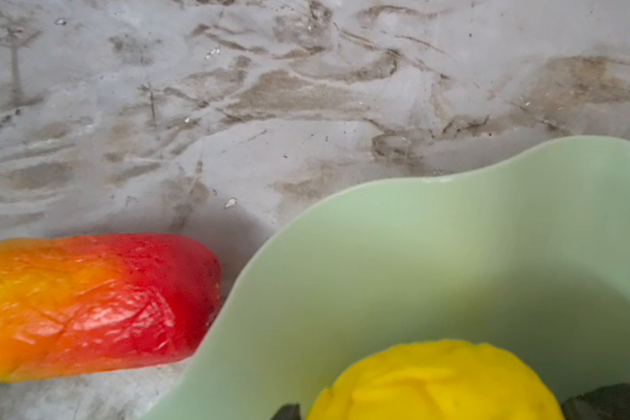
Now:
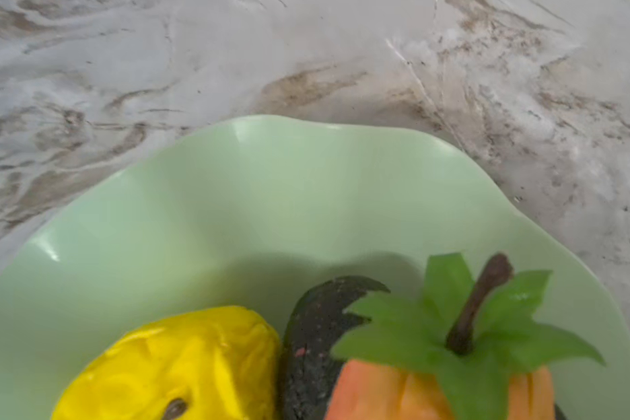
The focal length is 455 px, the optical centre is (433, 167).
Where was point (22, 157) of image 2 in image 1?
[255, 40]
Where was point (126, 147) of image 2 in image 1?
[372, 74]
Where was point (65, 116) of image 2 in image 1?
[311, 7]
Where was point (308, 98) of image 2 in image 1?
[602, 96]
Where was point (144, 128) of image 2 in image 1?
[397, 57]
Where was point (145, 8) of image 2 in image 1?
out of view
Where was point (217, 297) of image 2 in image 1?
[466, 332]
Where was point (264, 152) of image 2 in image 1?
out of view
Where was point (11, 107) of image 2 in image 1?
out of view
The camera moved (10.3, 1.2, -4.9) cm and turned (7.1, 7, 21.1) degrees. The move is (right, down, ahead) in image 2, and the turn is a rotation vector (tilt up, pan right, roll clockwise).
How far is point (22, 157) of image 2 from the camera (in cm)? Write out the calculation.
Same point in image 1: (255, 40)
Lens distortion: small, but non-square pixels can throw off triangulation
Depth ~ 22.6 cm
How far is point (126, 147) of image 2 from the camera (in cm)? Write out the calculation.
Same point in image 1: (372, 74)
Lens distortion: small
With the camera's turn undone = (372, 74) rotated by (-7.1, -7, -21.1) degrees = (297, 167)
Parallax in x = 297 - 126 = 171 px
Pixels from centre = 297 - 433 = -136 px
Depth = (focal length * move right - pixels from centre * move ahead) / parallax = (455 * 10.3 - (-136) * (-4.9)) / 171 = (4686.5 - 666.4) / 171 = 4020.1 / 171 = 23.5 cm
